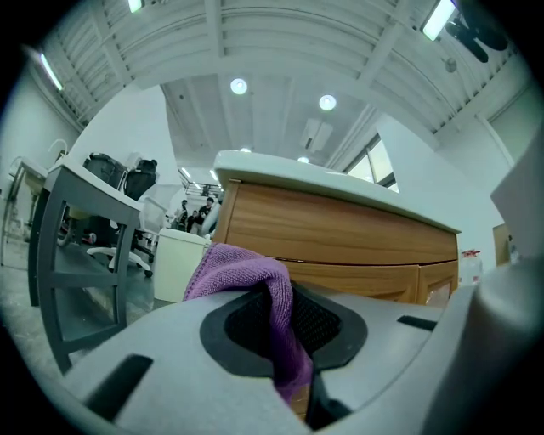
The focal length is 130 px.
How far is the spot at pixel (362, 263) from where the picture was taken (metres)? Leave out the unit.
0.12
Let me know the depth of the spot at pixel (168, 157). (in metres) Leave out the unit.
2.94
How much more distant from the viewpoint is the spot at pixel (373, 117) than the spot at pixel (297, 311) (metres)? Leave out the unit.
2.78
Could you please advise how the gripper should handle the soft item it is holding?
Keep a gentle but steady grip on it, and make sure its loose ends don't snag on anything.
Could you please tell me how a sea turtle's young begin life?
Young sea turtles hatch from eggs buried in beach sand and then crawl to the sea.
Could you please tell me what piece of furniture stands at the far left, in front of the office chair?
A grey stool
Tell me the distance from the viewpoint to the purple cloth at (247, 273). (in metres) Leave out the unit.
0.08
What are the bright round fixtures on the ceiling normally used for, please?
Lighting the room
